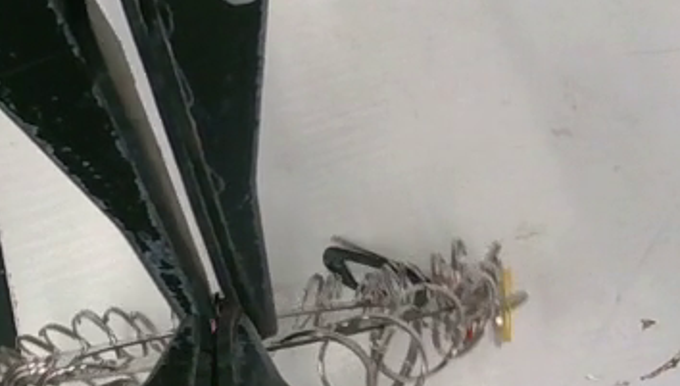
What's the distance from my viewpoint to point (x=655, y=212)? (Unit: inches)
The camera is 12.7 in from point (x=655, y=212).
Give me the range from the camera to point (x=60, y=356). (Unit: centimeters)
30.0 cm.
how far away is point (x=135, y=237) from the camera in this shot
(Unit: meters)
It's about 0.135 m away.
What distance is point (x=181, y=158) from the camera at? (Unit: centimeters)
13.1 cm or so.
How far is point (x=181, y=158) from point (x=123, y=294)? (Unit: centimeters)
approx 20.1 cm
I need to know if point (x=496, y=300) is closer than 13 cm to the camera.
nope
